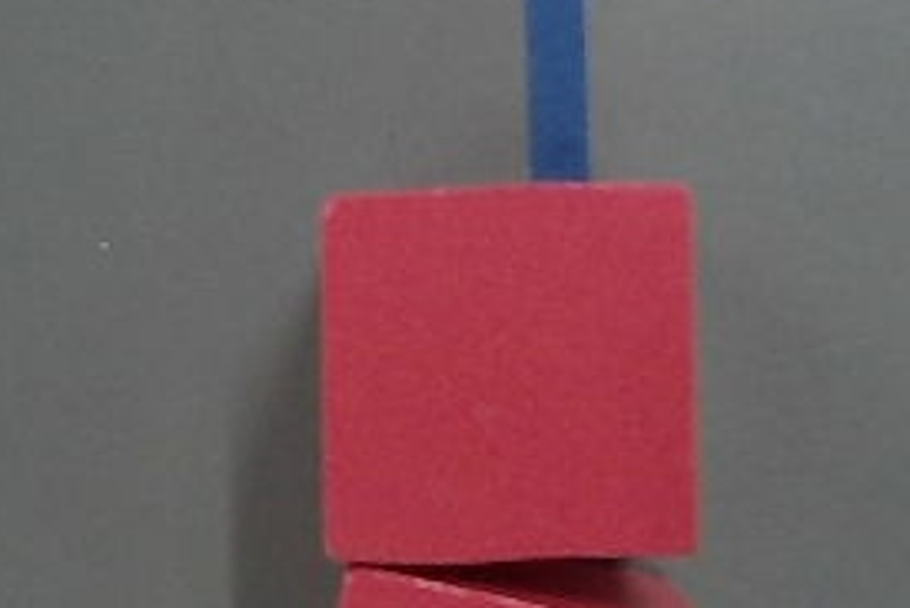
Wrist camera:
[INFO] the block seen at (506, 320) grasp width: 1.9 in
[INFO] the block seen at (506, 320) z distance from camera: 8.0 in
